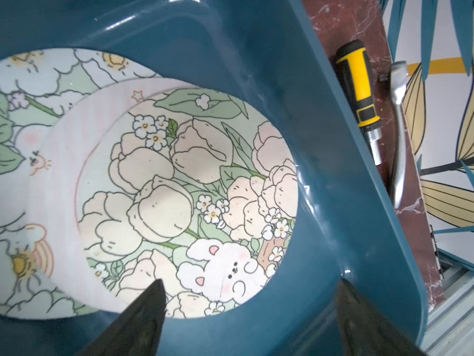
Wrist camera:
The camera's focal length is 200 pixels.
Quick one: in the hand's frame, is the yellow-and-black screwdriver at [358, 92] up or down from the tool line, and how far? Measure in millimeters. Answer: up: 68
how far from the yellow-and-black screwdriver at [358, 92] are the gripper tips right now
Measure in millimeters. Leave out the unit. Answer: 189
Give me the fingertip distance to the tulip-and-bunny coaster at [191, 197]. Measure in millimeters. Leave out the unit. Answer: 87
